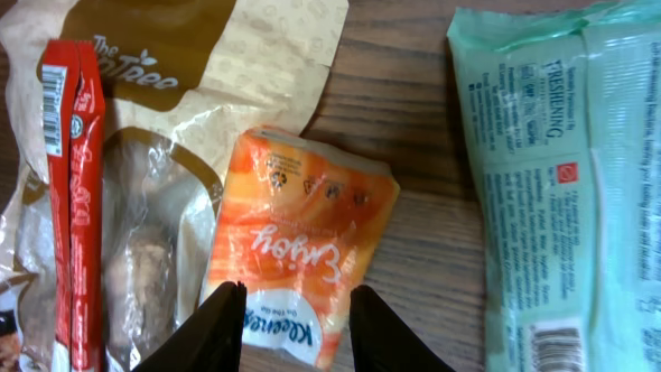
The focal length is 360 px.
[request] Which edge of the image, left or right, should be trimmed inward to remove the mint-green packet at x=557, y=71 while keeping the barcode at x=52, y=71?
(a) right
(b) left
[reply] a
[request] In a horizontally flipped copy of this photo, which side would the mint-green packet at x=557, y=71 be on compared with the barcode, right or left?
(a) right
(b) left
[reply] b
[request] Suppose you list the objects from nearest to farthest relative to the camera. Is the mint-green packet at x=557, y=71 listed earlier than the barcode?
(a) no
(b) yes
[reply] b
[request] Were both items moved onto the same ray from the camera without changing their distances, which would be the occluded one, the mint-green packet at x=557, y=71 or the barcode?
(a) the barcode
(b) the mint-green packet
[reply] a
